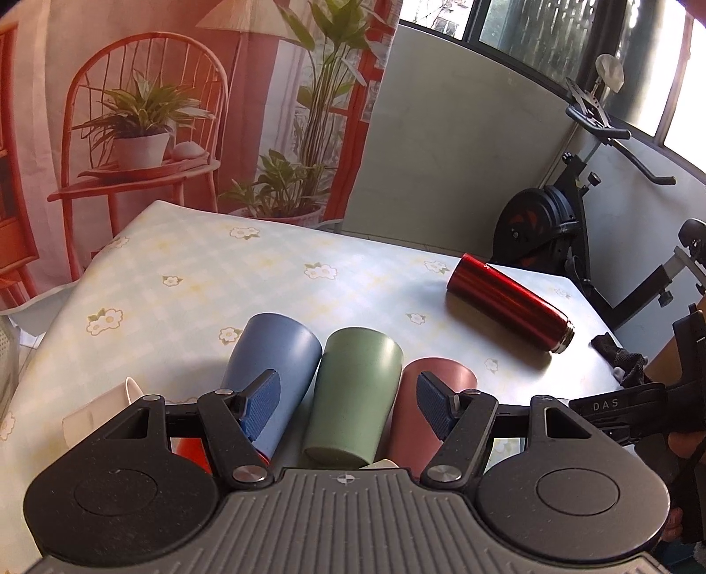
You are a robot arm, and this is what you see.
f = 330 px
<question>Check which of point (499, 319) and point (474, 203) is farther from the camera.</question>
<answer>Point (474, 203)</answer>
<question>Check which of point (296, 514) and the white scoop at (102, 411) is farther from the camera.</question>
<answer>The white scoop at (102, 411)</answer>
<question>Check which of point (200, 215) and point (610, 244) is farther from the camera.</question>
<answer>Point (610, 244)</answer>
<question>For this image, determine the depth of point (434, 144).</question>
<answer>Approx. 130.4 centimeters</answer>
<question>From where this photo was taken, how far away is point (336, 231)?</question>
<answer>Approx. 124.5 centimeters</answer>
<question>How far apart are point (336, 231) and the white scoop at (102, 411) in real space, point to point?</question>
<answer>Approx. 113.2 centimeters</answer>
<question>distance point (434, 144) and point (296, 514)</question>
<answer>Approx. 149.8 centimeters</answer>
